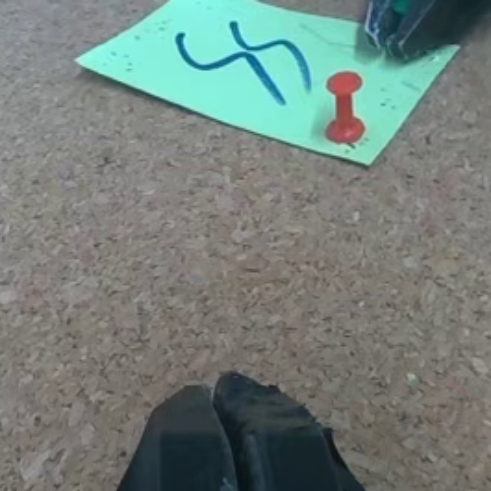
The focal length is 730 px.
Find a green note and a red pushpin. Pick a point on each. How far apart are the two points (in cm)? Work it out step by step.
Green note: at (271, 54), depth ≈ 17.1 cm
Red pushpin: at (345, 128), depth ≈ 14.6 cm
Offset across the image ≈ 2.8 cm
Depth offset = 17.1 - 14.6 = 2.5 cm
Total distance = √(offset across the image² + depth offset²) = √(2.8² + 2.5²) = 3.8 cm
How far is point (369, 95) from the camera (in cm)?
15.6
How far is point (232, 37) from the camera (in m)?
0.178
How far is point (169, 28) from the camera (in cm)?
18.4
